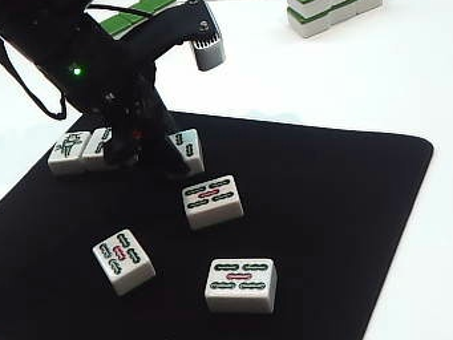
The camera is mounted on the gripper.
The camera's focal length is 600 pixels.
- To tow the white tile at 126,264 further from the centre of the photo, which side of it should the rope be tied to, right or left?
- left
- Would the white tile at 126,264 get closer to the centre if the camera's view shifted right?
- no
